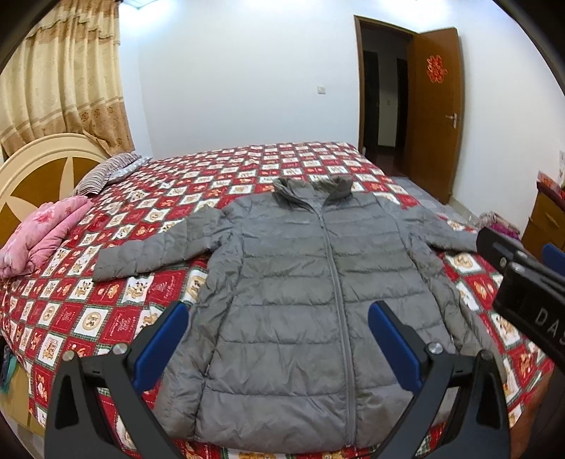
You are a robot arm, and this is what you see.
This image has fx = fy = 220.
(1) Quick one: depth of the surface at (125, 124), in cm?
Solution: The camera is 148 centimetres from the surface at (125, 124).
(2) Estimate how far from the lens the grey puffer jacket at (300, 300) is. Give it in cm.
Solution: 33 centimetres.
(3) distance camera the checked bedspread at (106, 311)
Give it in cm.
Solution: About 33 centimetres from the camera.
(4) Tell me the distance from the camera to the surface at (330, 66). Give it in cm.
Solution: About 171 centimetres.
(5) As seen in the photo, which lies farther from the camera: the surface at (112, 220) or the surface at (145, 189)?
Solution: The surface at (145, 189), it's more distant.
(6) Work out how far the checked bedspread at (106, 311) is from the surface at (330, 66). Give it in cm.
Solution: Somewhere around 262 centimetres.
